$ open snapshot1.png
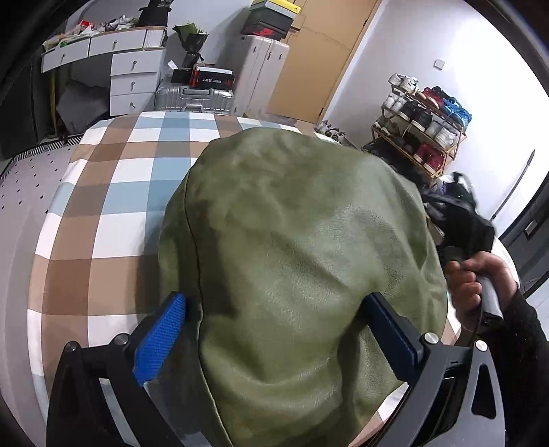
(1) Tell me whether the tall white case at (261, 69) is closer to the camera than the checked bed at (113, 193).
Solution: no
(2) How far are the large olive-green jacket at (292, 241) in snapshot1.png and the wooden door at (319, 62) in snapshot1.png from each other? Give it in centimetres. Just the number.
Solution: 213.7
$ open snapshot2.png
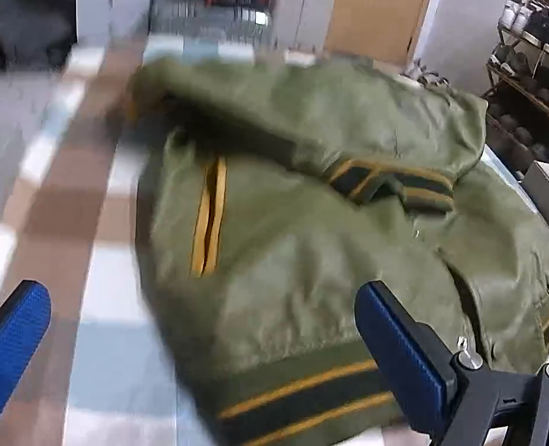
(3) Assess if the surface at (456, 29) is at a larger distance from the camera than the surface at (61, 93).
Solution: yes
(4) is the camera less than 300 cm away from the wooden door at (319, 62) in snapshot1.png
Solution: yes
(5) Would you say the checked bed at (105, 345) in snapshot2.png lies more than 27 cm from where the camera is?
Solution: no
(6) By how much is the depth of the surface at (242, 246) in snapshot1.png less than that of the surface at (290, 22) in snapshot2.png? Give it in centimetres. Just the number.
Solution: 117.8
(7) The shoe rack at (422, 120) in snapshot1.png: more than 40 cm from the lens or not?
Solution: yes
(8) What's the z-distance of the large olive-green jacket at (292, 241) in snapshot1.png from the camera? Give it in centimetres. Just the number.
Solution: 10.0
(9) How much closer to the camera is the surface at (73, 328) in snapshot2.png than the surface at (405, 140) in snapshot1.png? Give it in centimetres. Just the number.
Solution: 100.2
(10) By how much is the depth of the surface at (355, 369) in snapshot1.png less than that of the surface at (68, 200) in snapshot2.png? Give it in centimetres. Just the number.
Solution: 11.0
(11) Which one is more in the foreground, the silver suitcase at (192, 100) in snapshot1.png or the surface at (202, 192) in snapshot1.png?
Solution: surface at (202, 192) in snapshot1.png
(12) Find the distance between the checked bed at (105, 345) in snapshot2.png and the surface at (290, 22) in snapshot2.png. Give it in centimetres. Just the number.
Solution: 141.6
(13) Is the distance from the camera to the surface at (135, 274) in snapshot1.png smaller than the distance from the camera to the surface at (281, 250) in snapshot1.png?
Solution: no
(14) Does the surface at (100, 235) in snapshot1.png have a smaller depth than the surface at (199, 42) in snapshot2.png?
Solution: yes
